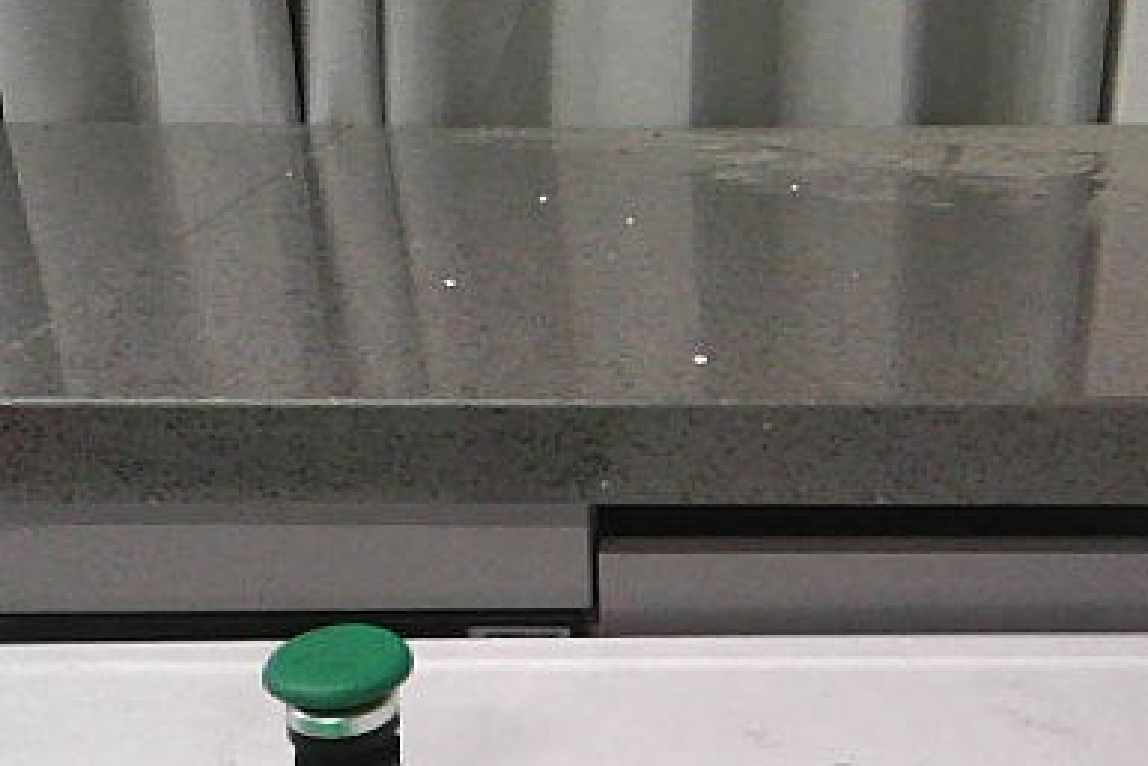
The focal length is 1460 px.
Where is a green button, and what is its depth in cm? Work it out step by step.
Location: (341, 666)
Opposite edges: (268, 685), (409, 650)
Size in pixels = √((409 - 268)² + (685 - 650)²) = 145 px
Actual size ≈ 3.8 cm
Depth = focal length · actual size / size in pixels = 1460 · 3.8 / 145 = 38.3 cm
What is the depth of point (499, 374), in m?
0.552
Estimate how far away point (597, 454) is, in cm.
53.0
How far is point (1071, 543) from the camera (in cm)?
56.4
